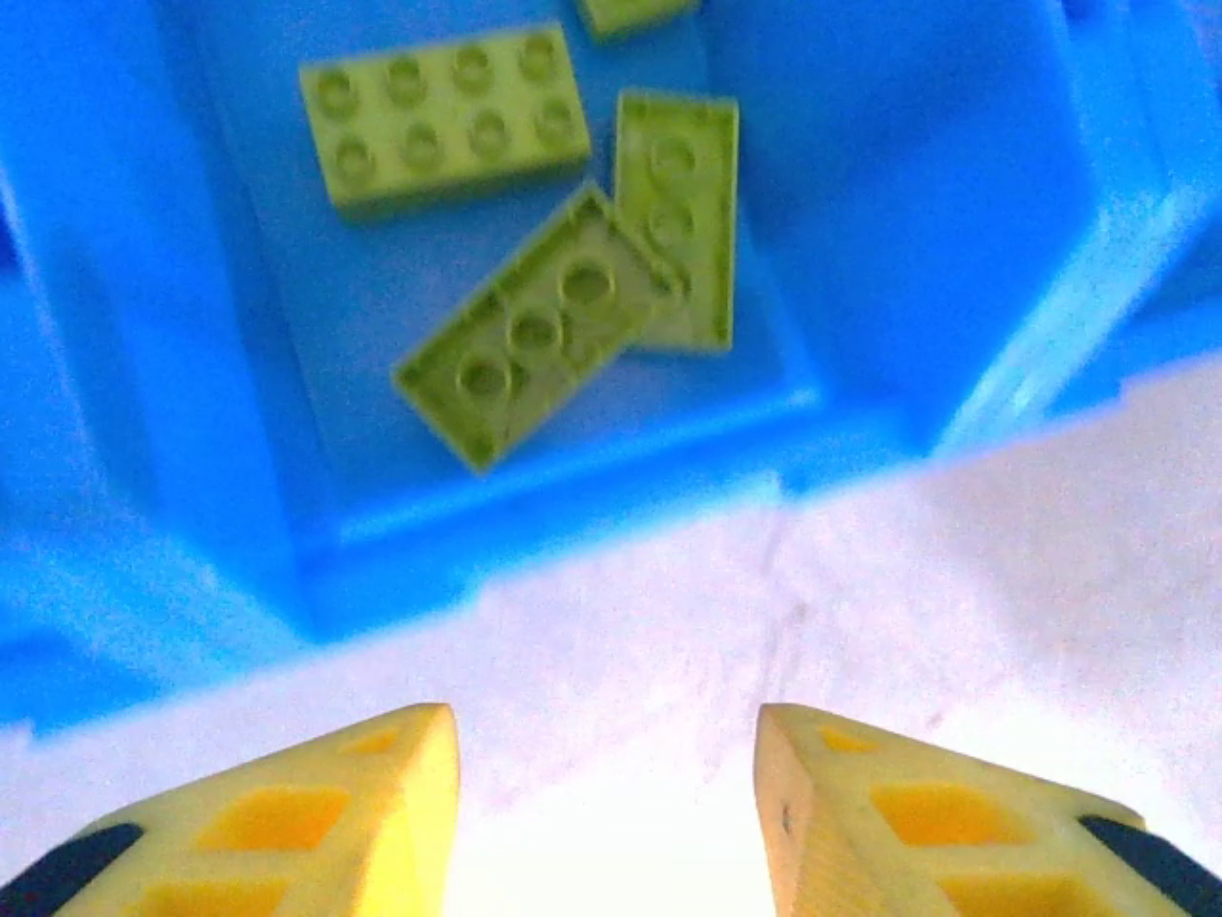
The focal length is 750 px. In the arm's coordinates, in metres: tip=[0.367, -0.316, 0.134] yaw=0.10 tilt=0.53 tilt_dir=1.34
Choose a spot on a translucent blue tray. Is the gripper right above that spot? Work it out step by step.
Translucent blue tray: pixel (993, 287)
Spot straight below the gripper: (527, 610)
Gap right in the image ~ 0.070 m
Gap up in the image ~ 0.064 m
Image right, in the arm's axes = (cos(yaw), sin(yaw)) = (cos(0.10), sin(0.10)) = (0.995, 0.100)
Image up, in the arm's axes = (-sin(yaw), cos(yaw)) = (-0.100, 0.995)
Move = gap right * image right + gap up * image up = 0.070 * (0.995, 0.100) + 0.064 * (-0.100, 0.995) = (0.063, 0.071) m
Goal = tip + move = (0.367, -0.316) + (0.063, 0.071) = (0.430, -0.245) m
Length of the move = sqrt(0.063**2 + 0.071**2) = 0.095 m
Lined up (within 0.02 m)? 0.095 >= 0.02, so no
